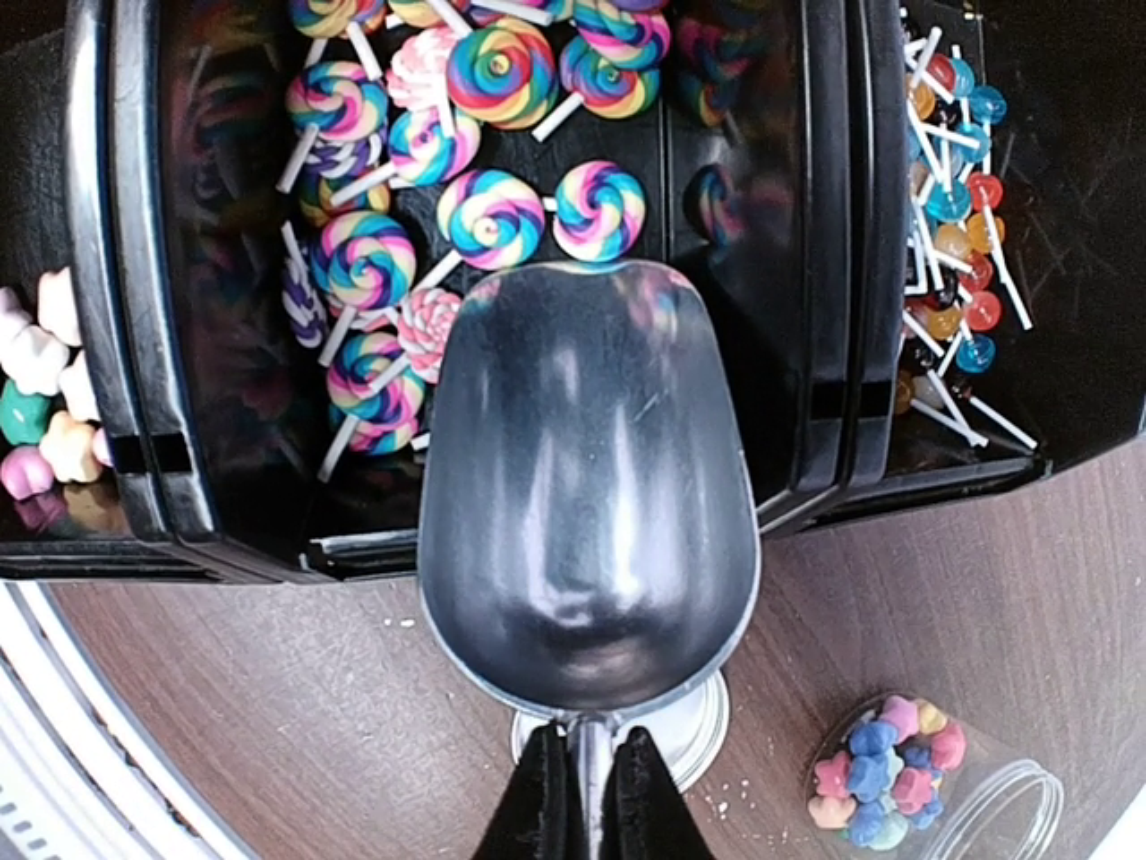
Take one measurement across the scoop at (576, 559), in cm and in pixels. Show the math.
Physical size ≈ 5.8 cm
Edge pixels: (419, 559), (758, 559)
Size in the image = 758 − 419 = 339 px
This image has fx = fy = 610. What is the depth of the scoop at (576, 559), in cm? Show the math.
Depth = focal length × physical size / size in the image = 610 × 5.8 / 339 = 10.4 cm
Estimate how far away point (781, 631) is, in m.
0.24
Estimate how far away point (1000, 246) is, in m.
0.17
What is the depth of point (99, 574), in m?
0.13
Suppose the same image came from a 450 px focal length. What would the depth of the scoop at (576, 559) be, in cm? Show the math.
Depth = focal length × physical size / size in the image = 450 × 5.8 / 339 = 7.7 cm
